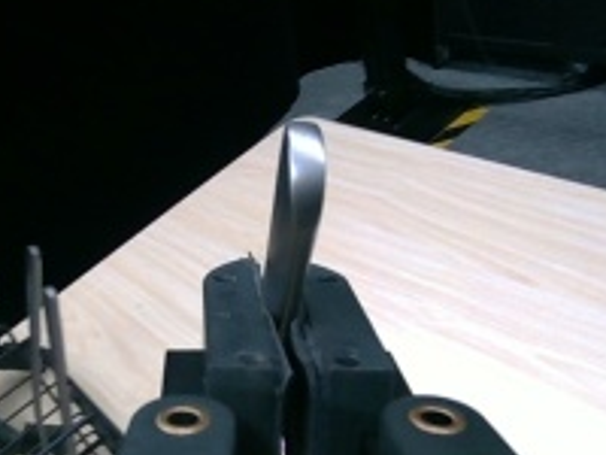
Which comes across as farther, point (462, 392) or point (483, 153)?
point (483, 153)

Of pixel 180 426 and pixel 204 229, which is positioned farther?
pixel 204 229

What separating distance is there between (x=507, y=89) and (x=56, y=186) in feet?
3.908

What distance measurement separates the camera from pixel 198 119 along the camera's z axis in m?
1.307

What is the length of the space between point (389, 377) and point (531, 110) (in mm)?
1774

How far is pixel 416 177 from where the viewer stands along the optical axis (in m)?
0.611

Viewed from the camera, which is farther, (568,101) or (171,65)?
(568,101)

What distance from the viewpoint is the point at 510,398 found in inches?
16.32

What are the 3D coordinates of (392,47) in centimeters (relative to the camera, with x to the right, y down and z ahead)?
(20.7, -43.4, 167.2)

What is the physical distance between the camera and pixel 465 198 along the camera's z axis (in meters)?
0.574

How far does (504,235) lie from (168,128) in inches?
33.19

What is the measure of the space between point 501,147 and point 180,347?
1.302 metres

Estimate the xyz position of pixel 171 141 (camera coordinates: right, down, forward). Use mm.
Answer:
(-255, -165, 1252)

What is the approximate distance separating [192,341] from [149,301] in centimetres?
7.1

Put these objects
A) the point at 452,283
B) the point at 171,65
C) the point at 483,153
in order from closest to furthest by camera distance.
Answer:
1. the point at 452,283
2. the point at 171,65
3. the point at 483,153

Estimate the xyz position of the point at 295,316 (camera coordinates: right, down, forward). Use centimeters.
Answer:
(-0.1, 1.3, 9.3)

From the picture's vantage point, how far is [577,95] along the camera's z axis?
1742 millimetres

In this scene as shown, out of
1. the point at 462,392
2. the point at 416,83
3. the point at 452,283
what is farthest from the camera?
the point at 416,83

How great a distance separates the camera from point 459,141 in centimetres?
170.0

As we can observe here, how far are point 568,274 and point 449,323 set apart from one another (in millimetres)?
89

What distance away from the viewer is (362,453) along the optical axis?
0.259 feet

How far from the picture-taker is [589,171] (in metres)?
1.514

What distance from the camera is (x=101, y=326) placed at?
1.801 feet
